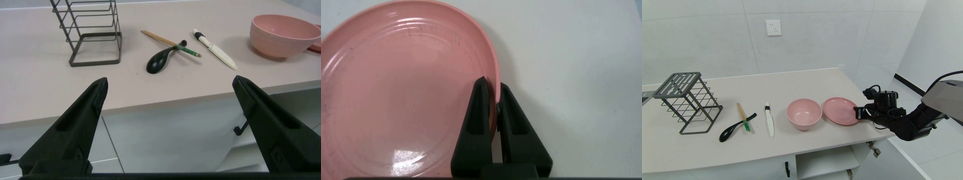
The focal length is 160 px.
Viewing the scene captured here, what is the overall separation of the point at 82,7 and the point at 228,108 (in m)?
0.690

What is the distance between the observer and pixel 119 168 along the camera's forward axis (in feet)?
1.678

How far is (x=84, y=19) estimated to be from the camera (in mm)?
596

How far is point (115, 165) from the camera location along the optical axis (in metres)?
0.490

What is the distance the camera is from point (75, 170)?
0.207 ft

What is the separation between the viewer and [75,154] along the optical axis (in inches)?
3.03

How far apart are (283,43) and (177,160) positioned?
0.455 m

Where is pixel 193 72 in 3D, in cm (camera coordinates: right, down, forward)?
(7.5, -4.4, 37.1)

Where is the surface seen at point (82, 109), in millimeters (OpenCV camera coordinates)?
(-45, 11, 95)

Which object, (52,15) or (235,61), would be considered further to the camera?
(52,15)

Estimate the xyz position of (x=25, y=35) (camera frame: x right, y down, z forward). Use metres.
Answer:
(-0.417, -0.173, 0.503)

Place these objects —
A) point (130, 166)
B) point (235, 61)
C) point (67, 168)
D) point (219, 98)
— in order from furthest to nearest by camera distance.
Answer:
point (130, 166) → point (235, 61) → point (219, 98) → point (67, 168)

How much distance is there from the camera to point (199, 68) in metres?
0.381

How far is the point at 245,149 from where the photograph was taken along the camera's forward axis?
89.6 cm

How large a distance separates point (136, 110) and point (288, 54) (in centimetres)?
37.4

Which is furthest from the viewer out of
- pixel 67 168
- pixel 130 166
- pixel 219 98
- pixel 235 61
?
pixel 130 166

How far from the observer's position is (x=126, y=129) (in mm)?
362

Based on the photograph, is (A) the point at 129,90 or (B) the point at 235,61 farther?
(B) the point at 235,61

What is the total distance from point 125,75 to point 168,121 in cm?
14.0

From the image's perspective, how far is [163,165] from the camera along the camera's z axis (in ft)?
1.858

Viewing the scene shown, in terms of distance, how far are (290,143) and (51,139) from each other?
4.21 inches

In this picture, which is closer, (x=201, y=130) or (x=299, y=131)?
(x=299, y=131)

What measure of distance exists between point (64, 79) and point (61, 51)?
13.3cm
